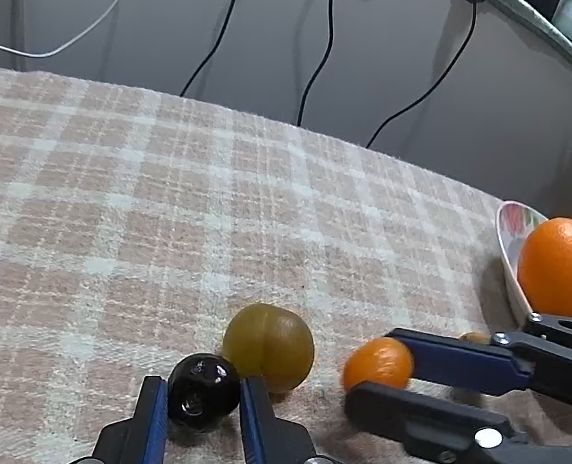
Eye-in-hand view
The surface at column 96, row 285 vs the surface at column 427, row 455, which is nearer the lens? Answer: surface at column 427, row 455
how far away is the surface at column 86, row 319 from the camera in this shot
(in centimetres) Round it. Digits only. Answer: 14
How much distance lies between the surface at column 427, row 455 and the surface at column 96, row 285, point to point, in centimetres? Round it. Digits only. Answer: 13
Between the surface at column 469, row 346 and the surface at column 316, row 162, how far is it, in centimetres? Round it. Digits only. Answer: 17
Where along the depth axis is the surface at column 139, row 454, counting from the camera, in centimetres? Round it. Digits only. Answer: 8
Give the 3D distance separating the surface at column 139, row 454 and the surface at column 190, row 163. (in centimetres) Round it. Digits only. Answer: 17
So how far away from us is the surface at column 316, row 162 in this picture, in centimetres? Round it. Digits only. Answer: 27
